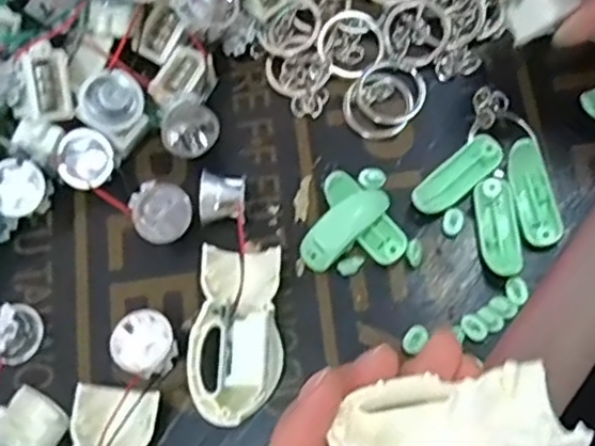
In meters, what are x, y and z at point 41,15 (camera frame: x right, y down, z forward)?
(-0.106, -0.086, 0.293)

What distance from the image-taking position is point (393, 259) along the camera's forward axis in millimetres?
273

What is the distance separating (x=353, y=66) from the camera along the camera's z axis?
0.995ft

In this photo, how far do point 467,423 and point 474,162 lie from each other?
0.387ft

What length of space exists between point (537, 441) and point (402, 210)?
0.124 m

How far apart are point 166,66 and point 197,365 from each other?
127 millimetres

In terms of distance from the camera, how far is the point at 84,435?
0.850ft

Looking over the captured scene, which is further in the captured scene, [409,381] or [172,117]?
[172,117]

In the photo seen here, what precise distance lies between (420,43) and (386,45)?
15mm

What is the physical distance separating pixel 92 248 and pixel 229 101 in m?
0.086

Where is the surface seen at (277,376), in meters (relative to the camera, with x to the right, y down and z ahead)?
(-0.008, 0.059, 0.267)

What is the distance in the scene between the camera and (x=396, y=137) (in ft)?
0.967

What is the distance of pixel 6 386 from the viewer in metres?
0.280

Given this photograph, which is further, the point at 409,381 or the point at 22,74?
the point at 22,74

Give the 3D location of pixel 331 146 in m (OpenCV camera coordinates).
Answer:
(0.015, -0.033, 0.295)

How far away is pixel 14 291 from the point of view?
0.964 ft

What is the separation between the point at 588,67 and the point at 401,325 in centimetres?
13.8

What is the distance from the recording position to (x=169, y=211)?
276mm

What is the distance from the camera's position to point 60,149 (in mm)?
286

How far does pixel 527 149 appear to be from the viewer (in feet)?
0.889

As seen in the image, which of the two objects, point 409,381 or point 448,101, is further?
point 448,101
